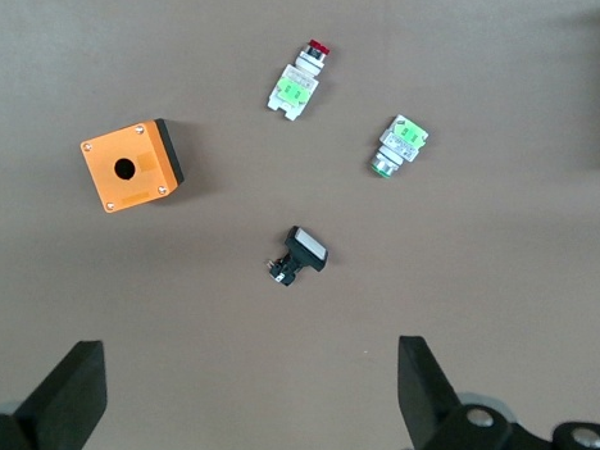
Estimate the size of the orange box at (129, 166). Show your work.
True size ≈ 8.9 cm
Edge pixels: (92, 179), (175, 151)
Size in pixels = sqrt((175 - 92)^2 + (179 - 151)^2) = 88 px
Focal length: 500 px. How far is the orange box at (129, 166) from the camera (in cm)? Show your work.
Distance from the camera = focal length * true size / size in pixels = 500 * 8.9 / 88 = 50.6 cm
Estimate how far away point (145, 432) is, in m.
0.62
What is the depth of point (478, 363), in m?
0.58
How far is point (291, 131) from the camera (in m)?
0.55
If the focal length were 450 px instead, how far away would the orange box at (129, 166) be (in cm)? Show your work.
Distance from the camera = focal length * true size / size in pixels = 450 * 8.9 / 88 = 45.5 cm
